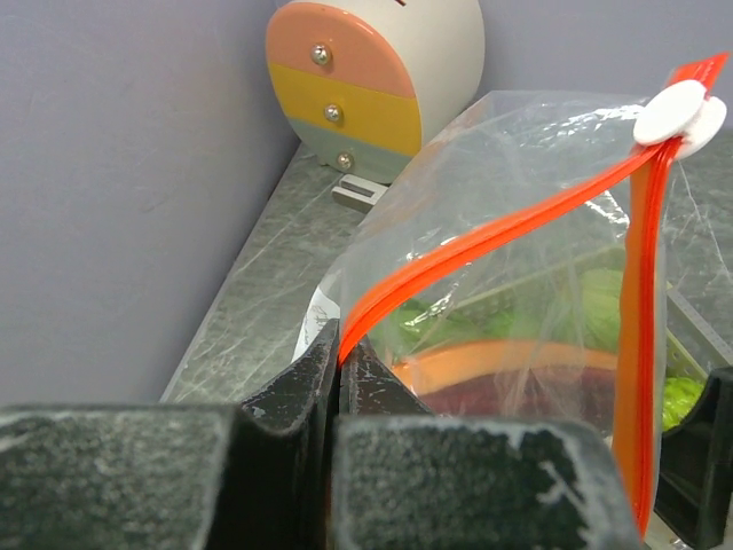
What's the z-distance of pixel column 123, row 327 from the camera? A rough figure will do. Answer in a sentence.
That's 48cm.
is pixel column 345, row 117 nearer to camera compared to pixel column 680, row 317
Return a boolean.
false
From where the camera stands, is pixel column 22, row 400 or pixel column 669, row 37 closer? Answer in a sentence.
Pixel column 22, row 400 is closest.
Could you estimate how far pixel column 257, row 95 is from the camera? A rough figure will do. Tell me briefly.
About 65cm.
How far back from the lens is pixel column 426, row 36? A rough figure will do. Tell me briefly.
Looks like 47cm.
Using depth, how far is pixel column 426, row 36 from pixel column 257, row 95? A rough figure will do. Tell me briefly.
Straight line: 28cm.
